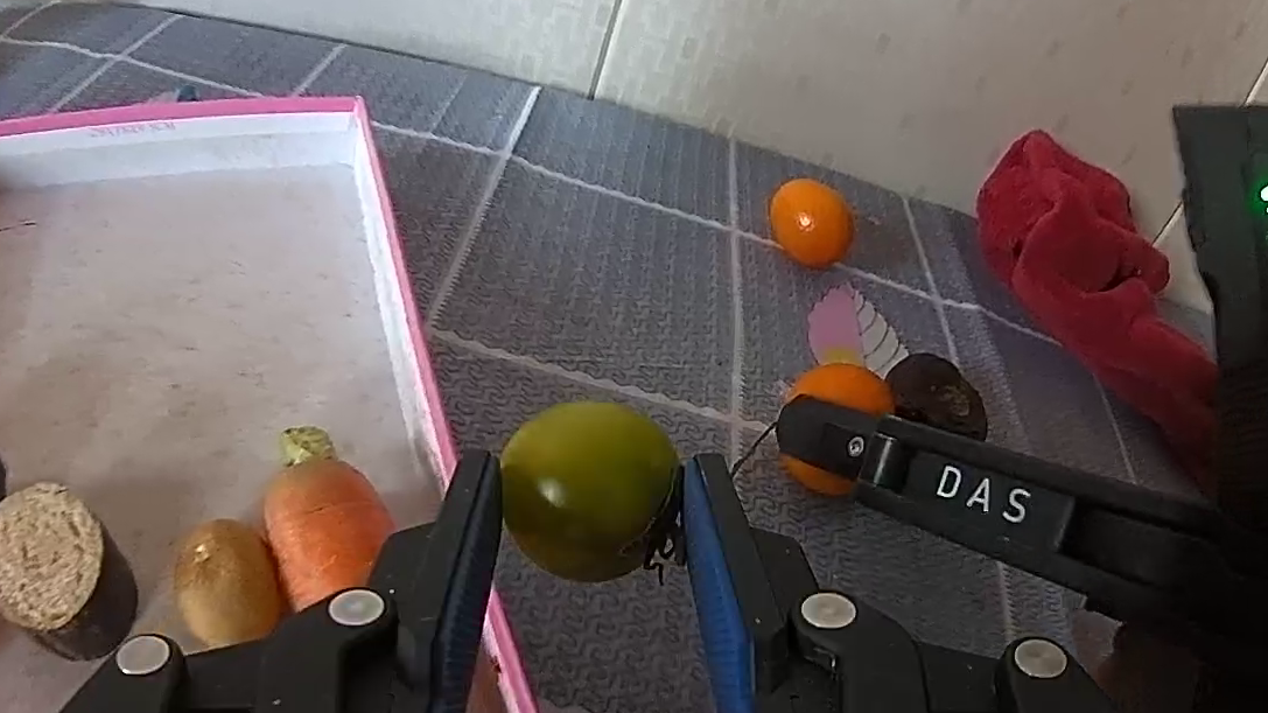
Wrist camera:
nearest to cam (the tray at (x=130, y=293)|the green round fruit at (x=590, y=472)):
the green round fruit
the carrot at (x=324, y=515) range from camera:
0.140 meters
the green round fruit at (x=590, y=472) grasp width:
0.029 meters
